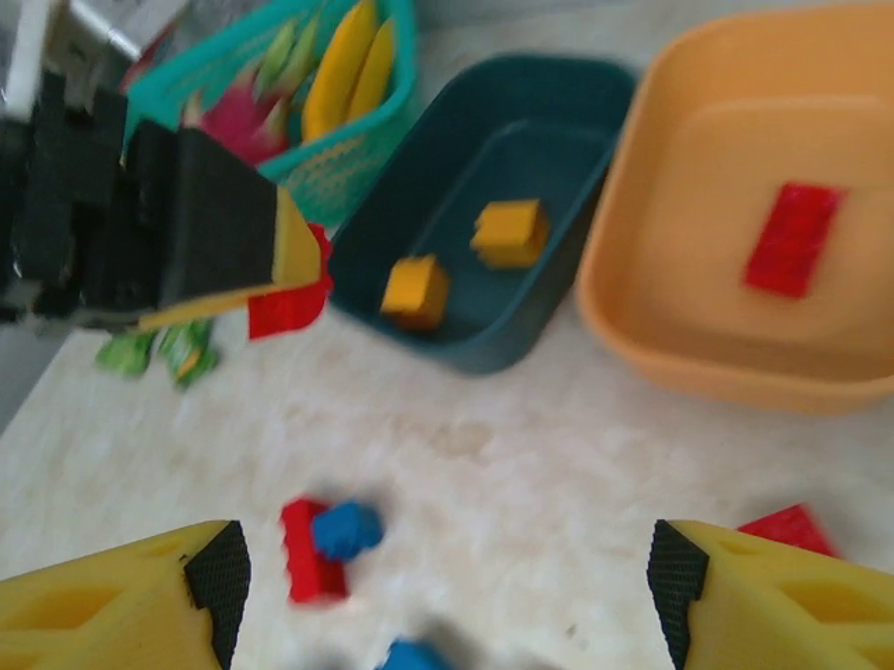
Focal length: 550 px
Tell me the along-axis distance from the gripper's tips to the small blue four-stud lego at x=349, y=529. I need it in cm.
17.5 centimetres
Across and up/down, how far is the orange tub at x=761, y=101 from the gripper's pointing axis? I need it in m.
right 0.209 metres, then up 0.059 metres
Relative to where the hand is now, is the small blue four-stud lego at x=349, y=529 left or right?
left
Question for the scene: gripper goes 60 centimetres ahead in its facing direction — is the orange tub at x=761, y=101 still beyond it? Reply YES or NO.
NO
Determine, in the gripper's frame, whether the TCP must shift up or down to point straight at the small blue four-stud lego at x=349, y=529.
down
